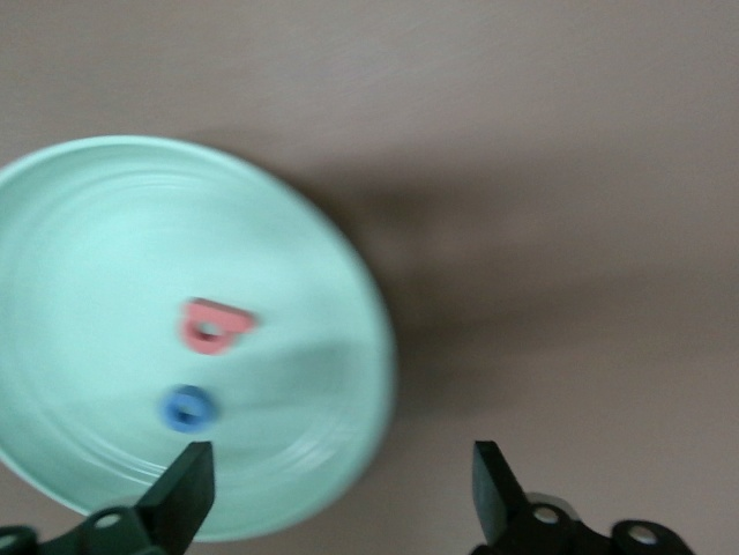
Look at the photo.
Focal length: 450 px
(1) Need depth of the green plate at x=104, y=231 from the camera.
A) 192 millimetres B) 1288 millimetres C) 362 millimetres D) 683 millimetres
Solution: A) 192 millimetres
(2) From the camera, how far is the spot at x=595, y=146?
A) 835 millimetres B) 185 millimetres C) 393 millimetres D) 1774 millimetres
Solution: B) 185 millimetres
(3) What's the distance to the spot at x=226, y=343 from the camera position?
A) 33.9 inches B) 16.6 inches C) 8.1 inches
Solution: C) 8.1 inches
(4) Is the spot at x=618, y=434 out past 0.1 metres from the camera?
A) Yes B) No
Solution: A) Yes
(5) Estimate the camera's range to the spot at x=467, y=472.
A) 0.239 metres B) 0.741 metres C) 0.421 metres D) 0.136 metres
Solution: A) 0.239 metres
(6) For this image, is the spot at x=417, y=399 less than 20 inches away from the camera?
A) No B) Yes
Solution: B) Yes
